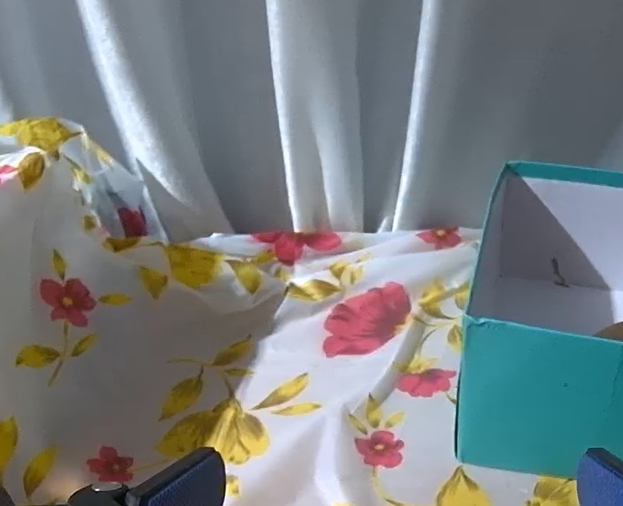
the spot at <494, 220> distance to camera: 37.7 cm
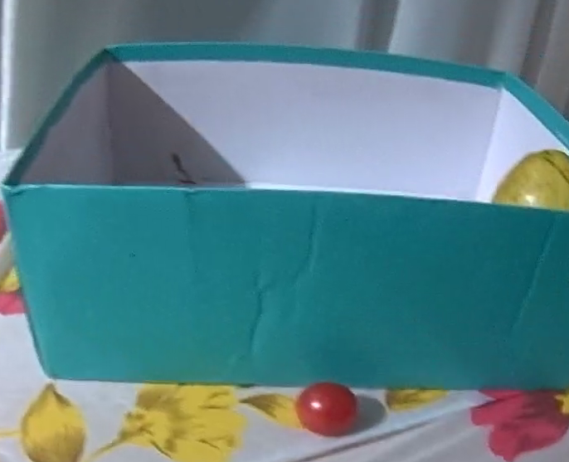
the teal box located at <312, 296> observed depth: 26.3 cm
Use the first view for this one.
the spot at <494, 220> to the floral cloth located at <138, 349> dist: 27.4 cm
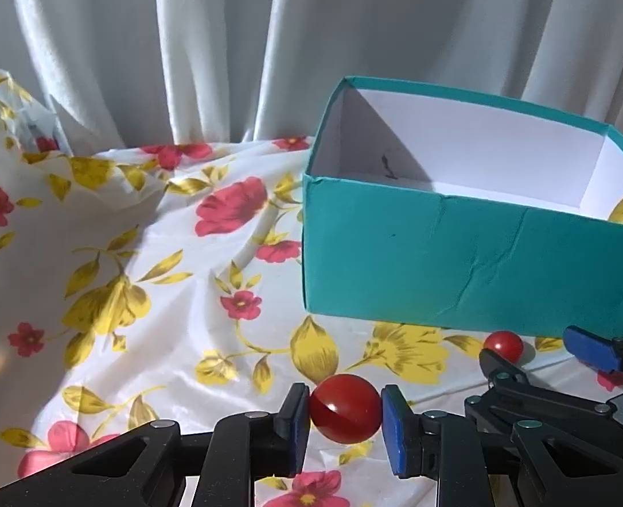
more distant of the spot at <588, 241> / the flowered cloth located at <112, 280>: the flowered cloth located at <112, 280>
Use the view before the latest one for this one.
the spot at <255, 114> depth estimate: 43.4 cm
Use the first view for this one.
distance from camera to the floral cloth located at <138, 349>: 39.7 cm
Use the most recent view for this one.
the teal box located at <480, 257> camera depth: 24.4 cm
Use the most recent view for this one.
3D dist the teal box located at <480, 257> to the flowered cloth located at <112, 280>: 27.9 cm
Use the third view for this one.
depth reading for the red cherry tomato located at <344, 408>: 13.2 cm
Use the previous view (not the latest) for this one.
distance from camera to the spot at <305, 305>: 26.6 cm
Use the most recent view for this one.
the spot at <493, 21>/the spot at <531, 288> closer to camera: the spot at <531, 288>
